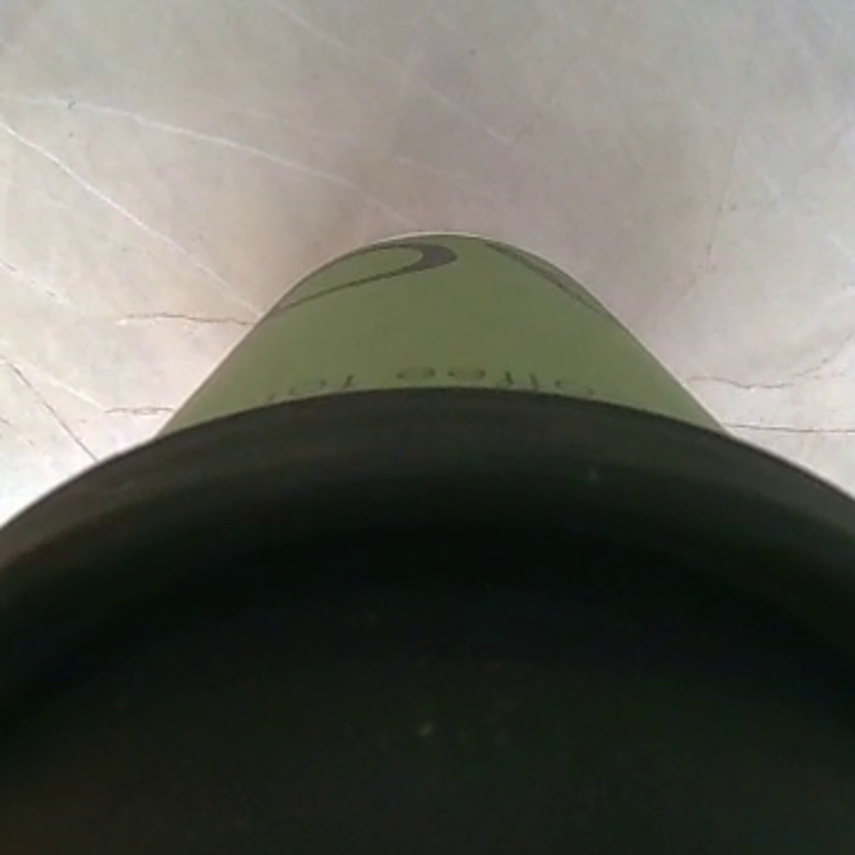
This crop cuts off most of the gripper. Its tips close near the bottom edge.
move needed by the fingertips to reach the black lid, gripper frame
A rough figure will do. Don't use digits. one millimetre left, thirty-eight millimetres up, thirty-three millimetres back
